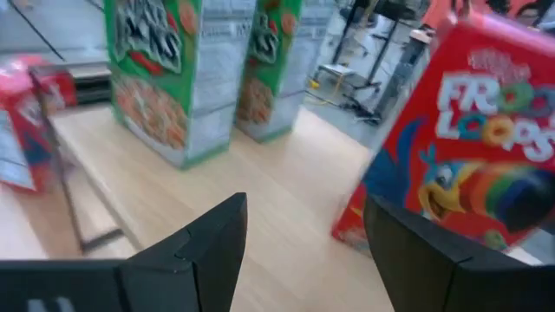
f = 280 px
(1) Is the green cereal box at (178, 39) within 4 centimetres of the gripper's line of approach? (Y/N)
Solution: N.
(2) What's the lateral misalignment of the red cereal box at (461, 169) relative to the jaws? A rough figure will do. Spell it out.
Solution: Right by seven centimetres.
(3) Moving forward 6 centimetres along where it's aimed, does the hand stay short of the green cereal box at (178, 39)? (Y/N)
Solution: N.
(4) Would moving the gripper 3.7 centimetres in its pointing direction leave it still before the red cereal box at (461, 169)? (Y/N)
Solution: N.
